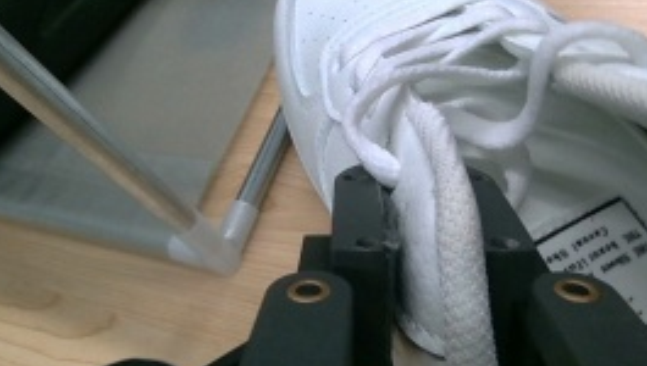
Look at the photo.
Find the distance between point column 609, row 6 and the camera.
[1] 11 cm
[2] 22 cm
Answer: 2
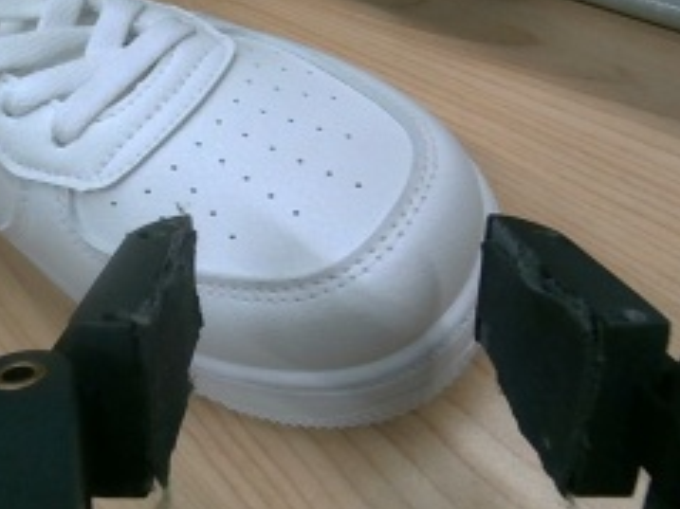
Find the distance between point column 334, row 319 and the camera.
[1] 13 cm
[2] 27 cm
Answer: 1
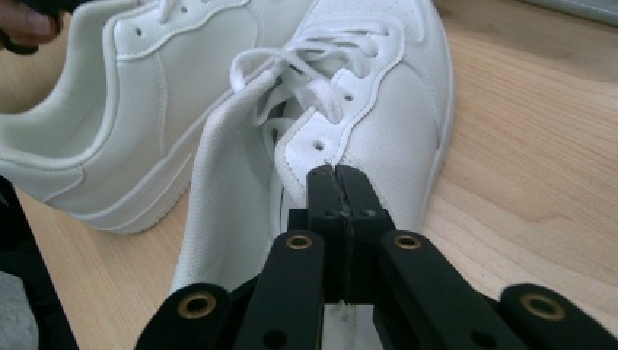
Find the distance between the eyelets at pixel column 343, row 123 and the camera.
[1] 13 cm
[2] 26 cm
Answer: 1
